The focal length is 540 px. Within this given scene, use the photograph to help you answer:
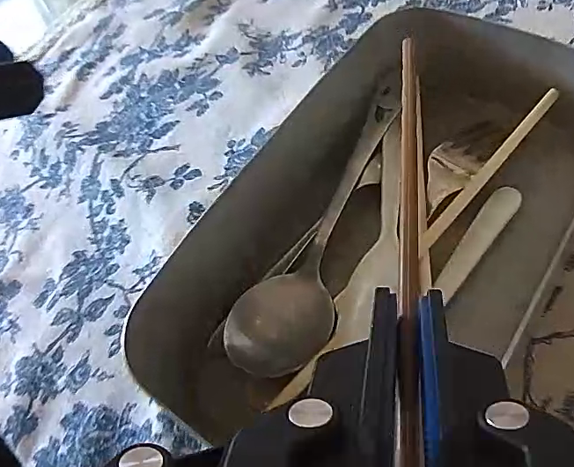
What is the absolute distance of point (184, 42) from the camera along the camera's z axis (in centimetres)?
36.6

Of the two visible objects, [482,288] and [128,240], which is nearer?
[482,288]

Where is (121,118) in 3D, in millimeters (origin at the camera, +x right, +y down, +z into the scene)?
(-111, -72, 341)

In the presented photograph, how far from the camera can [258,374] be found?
8.10 inches

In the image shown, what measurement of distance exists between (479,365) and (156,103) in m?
0.29

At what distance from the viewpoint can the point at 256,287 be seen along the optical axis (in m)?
0.23

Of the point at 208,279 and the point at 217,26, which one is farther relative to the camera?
the point at 217,26

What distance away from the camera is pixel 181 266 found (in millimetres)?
204

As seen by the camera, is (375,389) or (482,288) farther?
(482,288)

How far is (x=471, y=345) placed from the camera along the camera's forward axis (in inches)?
7.99

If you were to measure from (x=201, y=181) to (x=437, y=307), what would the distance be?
7.80 inches

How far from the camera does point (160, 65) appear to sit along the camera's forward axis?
0.35m

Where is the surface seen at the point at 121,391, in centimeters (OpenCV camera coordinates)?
(-7.9, 7.3, 23.8)

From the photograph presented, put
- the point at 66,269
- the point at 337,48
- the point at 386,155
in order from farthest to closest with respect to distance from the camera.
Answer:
the point at 337,48 > the point at 66,269 > the point at 386,155

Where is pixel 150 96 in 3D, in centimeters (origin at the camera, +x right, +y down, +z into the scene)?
(-9.3, -8.7, 34.4)

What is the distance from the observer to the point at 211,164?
0.30 meters

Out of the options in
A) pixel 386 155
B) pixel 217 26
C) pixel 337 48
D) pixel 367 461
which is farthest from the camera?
pixel 217 26

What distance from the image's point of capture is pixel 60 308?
0.27 meters

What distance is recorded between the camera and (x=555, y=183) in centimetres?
22.5

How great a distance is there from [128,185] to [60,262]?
5.9 centimetres

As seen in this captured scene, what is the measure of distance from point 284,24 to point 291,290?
0.663 feet

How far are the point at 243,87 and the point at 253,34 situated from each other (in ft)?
0.17

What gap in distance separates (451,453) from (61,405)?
223 millimetres
